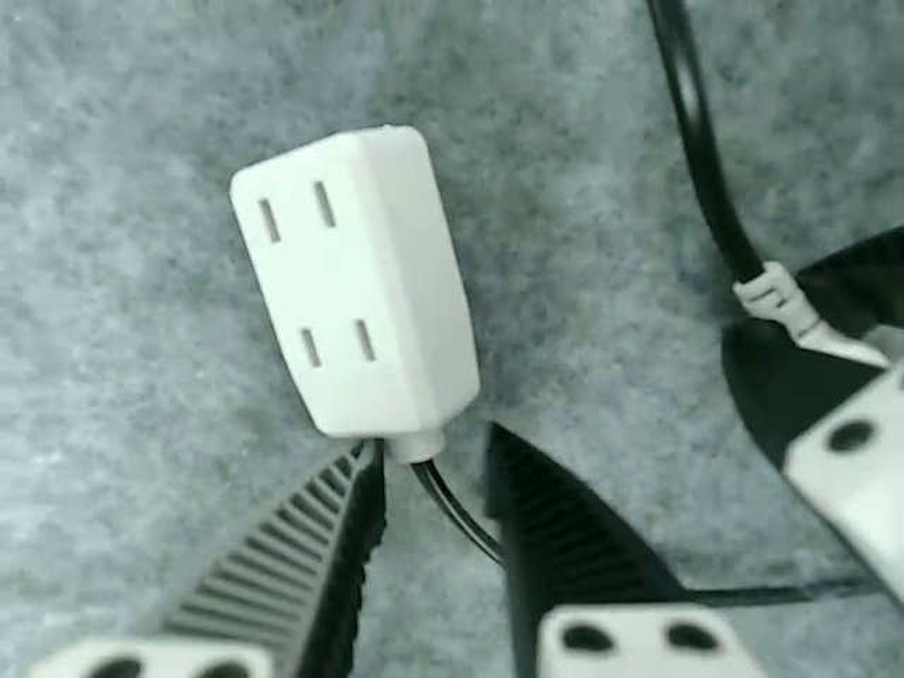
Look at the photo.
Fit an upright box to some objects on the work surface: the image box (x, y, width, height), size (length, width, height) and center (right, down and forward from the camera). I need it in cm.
white power strip: [232, 126, 247, 337]; [5.5, 3.4, 2.5]; [-1.5, -0.5, 11.2] cm

